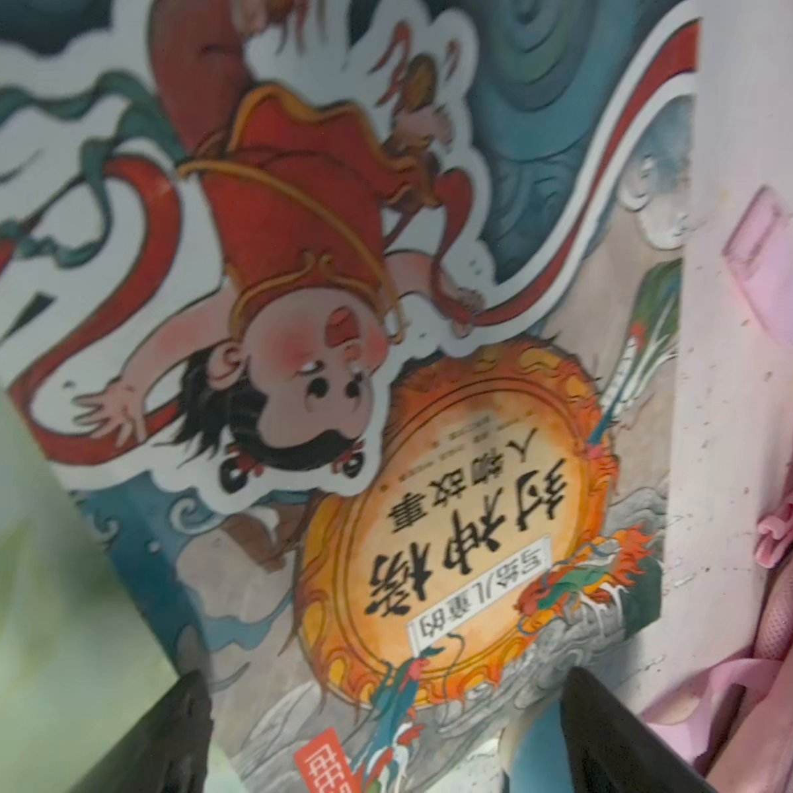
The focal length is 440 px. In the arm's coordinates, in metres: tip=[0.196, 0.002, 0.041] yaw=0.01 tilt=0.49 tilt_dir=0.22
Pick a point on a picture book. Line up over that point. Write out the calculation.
Picture book: pixel (382, 342)
Where the gripper would land: (323, 598)
Error right in the image ≈ 0.018 m
Error up in the image ≈ 0.063 m
Image right, in the arm's axes = (cos(yaw), sin(yaw)) = (cos(0.01), sin(0.01)) = (1.000, 0.010)
Image up, in the arm's axes = (-sin(yaw), cos(yaw)) = (-0.010, 1.000)
Move = error right × image right + error up × image up = 0.018 × (1.000, 0.010) + 0.063 × (-0.010, 1.000) = (0.017, 0.063) m
New position = tip + move = (0.196, 0.002) + (0.017, 0.063) = (0.213, 0.065) m
Distance to move = √(0.017² + 0.063²) = 0.065 m
Lined up to begin with (within 0.02 m)? 0.065 ≥ 0.02, so no
